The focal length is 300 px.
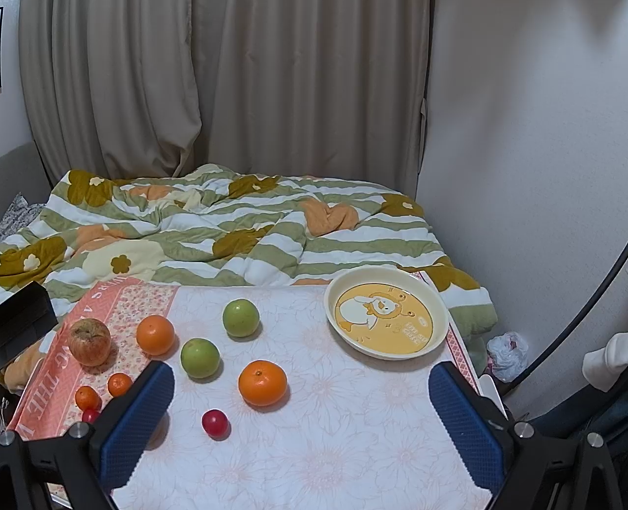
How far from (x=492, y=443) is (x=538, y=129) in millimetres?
937

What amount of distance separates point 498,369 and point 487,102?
0.891m

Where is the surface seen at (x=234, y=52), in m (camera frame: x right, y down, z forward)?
(-0.354, -0.956, 1.143)

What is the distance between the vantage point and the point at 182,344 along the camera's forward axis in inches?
15.74

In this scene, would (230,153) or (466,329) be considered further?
(230,153)

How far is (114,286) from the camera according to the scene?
485 mm

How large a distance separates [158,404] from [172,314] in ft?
1.312

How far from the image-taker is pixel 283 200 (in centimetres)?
121.3

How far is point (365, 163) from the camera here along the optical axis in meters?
1.605

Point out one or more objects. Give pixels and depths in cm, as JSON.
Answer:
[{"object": "empty yellow bowl", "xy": [386, 318], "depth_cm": 46.7}]

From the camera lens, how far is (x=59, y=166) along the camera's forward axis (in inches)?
47.39

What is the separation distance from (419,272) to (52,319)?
38.43 inches

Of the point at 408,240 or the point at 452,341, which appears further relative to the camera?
the point at 408,240

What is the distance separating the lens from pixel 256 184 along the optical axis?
1.350 m

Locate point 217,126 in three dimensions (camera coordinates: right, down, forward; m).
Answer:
(-0.465, -0.647, 1.347)

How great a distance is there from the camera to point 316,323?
1.502ft

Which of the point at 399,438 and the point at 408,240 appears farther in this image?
the point at 408,240

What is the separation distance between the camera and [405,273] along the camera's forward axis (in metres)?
0.522
